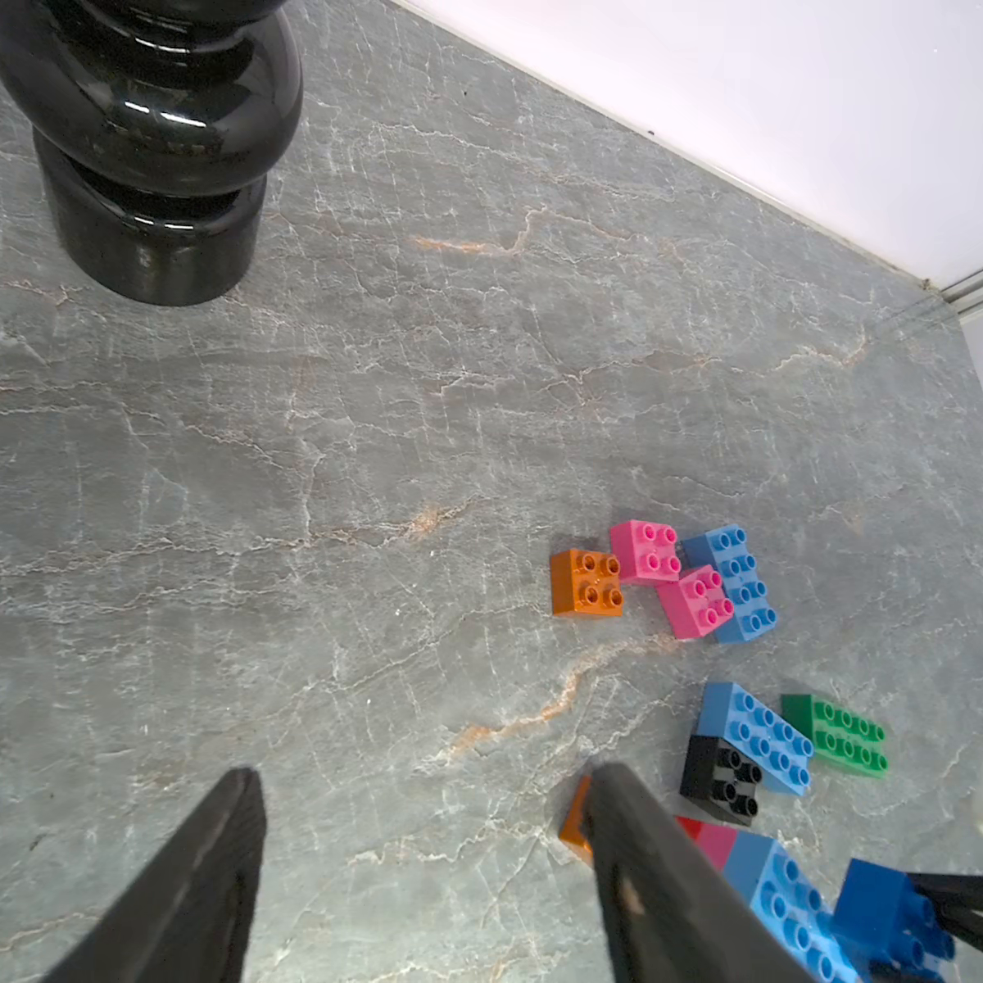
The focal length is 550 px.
If the pink square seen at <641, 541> were removed, would the number of items to the left of the gripper, from the camera's view, go down?
No.
If the image gets a direction arrow showing which way the pink square must move to reach the gripper, does it point left or right?
Left.
In a selfie-style mirrored version of this photo, is the glossy black pot seen at <156, 90> on the right side?
Yes.
